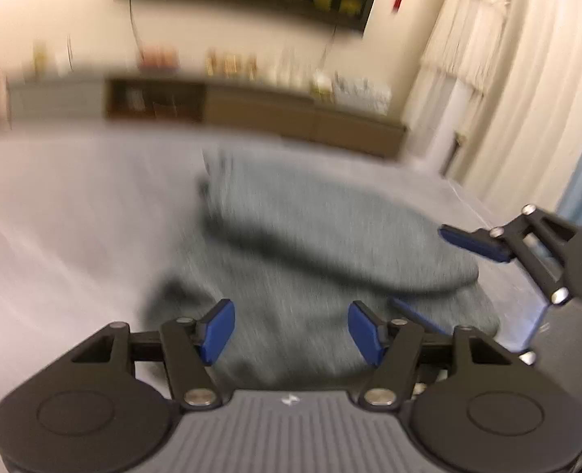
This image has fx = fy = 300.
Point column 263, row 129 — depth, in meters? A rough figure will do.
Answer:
Around 1.42 meters
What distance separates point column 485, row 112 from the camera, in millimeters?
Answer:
Around 1503 millimeters
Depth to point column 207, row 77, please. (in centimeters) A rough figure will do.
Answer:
Around 122 centimeters
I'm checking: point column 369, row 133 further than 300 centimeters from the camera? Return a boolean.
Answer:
False
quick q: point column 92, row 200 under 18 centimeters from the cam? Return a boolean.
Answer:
False
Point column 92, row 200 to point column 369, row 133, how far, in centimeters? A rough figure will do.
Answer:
Around 155 centimeters
